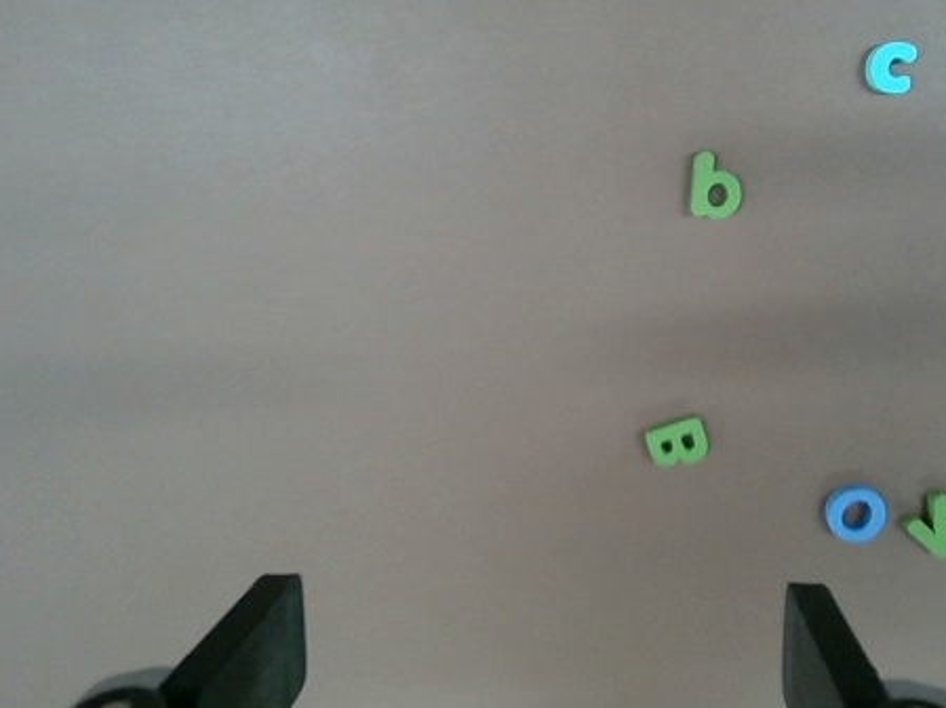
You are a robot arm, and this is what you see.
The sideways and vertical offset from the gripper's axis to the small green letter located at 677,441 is 54 millimeters to the right and 33 millimeters down.
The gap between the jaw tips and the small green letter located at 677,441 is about 290 millimeters.
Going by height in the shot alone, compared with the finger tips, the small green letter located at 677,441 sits higher.
